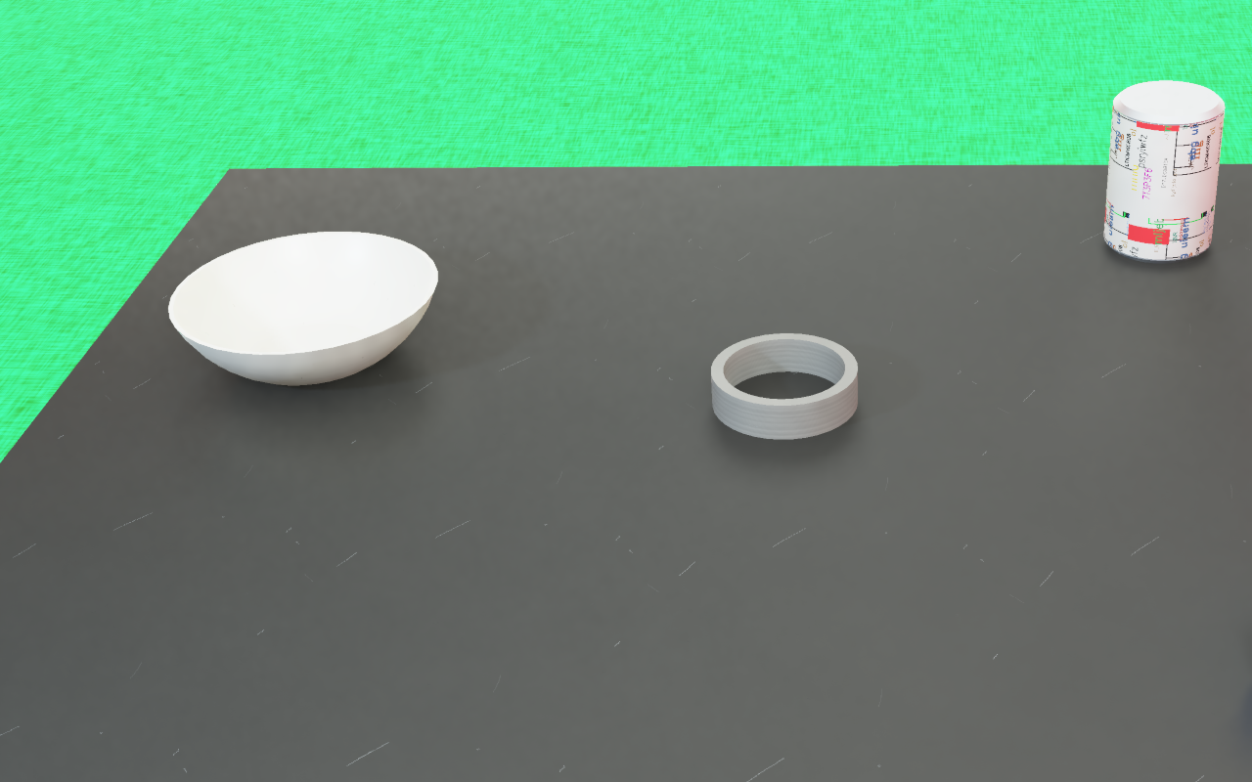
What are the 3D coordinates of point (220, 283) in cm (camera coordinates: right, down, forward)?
(-28.0, -7.4, 130.3)

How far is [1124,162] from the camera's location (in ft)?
4.25

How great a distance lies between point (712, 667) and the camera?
0.96 metres

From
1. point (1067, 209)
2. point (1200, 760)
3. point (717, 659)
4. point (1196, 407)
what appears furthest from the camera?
point (1067, 209)

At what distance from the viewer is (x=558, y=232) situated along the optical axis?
4.680 feet

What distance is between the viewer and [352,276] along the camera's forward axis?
4.356 feet

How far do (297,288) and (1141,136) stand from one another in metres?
0.59

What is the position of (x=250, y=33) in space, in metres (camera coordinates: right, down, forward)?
(-0.871, -0.830, 4.377)

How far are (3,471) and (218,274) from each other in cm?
21.3

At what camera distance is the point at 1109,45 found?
395.8 centimetres

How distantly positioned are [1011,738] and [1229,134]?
285.5 centimetres

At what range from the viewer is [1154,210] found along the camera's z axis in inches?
51.03

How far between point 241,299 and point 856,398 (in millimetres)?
439

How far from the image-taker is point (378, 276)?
51.97 inches

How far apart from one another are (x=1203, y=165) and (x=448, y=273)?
53.6 cm

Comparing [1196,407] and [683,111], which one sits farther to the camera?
[683,111]

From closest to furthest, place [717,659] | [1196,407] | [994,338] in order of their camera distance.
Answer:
[717,659], [1196,407], [994,338]

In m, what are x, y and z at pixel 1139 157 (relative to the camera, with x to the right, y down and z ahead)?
(0.350, -0.159, 1.284)

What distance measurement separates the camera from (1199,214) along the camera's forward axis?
4.268 feet

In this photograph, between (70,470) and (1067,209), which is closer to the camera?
(70,470)

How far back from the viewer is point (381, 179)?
153.5cm

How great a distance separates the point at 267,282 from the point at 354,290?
61 mm

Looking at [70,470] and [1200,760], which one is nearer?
[1200,760]
